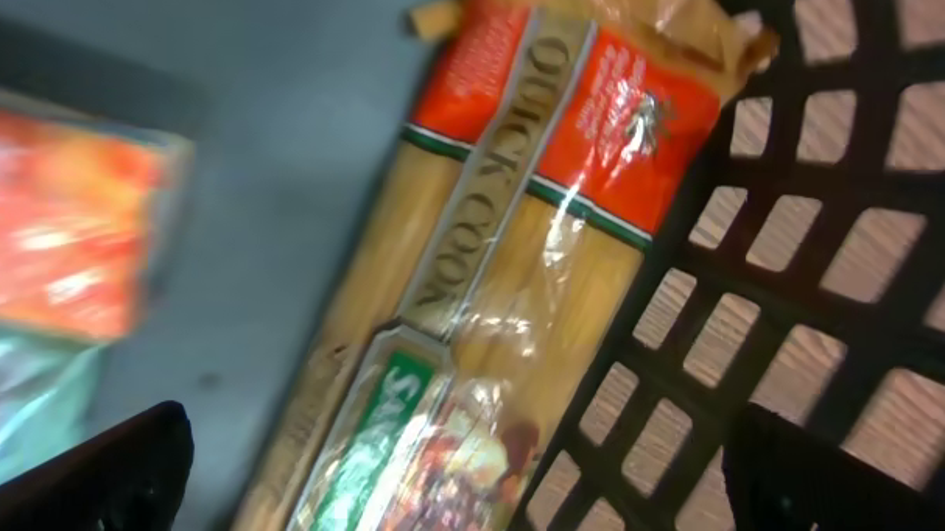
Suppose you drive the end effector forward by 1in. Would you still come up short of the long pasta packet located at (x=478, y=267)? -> yes
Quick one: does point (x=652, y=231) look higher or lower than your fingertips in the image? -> higher
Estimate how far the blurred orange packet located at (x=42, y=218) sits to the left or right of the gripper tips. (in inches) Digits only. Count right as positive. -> -3.8
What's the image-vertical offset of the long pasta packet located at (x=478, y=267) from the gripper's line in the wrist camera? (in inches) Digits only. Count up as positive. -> 0.3
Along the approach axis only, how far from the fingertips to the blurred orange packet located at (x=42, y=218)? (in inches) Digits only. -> 1.6
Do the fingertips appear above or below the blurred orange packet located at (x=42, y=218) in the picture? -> below
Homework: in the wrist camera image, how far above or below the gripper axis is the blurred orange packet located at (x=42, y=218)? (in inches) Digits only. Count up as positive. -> 1.0
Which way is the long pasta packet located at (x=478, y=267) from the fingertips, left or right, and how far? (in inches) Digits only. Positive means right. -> 0.4
